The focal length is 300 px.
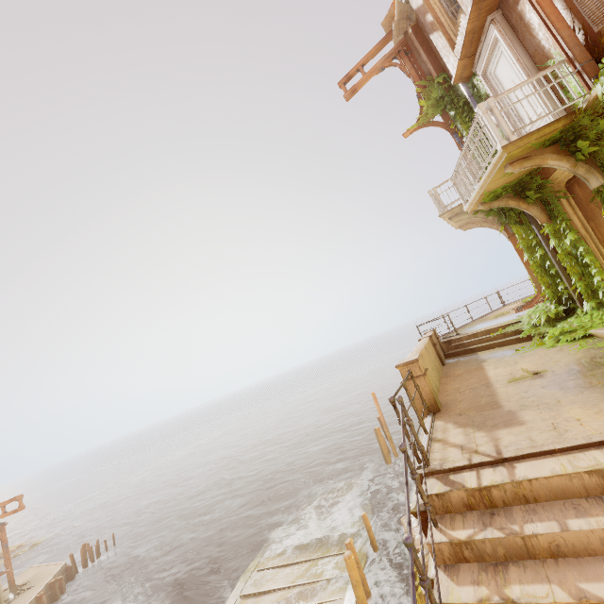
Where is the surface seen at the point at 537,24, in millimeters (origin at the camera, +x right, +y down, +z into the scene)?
(5168, -6101, 6629)

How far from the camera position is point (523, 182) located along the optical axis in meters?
8.20

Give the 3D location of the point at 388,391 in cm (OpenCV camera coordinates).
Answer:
(1533, 1584, 5362)

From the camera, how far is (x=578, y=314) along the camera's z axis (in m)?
8.51

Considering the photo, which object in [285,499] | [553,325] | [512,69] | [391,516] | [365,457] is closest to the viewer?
[512,69]

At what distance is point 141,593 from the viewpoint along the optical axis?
2058 centimetres

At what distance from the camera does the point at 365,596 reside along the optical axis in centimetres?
1113

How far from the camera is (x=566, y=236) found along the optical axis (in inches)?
319

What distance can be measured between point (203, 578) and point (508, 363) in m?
23.0

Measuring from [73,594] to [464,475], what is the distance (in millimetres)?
35692

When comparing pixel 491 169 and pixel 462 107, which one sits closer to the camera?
pixel 491 169

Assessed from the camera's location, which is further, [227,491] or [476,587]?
[227,491]

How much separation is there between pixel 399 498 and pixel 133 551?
25813 millimetres

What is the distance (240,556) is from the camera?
797 inches

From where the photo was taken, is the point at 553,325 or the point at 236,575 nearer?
the point at 553,325

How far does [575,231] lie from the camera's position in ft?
25.4

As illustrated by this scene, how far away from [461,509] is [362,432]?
35369mm

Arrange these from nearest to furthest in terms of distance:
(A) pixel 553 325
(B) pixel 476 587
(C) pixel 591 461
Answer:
(B) pixel 476 587 → (C) pixel 591 461 → (A) pixel 553 325

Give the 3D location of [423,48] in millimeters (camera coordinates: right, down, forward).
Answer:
(4605, -9623, 11469)

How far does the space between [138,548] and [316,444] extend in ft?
67.7

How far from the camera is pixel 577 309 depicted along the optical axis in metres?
8.88

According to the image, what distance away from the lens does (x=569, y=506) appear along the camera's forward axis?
10.1 feet

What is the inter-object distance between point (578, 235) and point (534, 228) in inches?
56.2
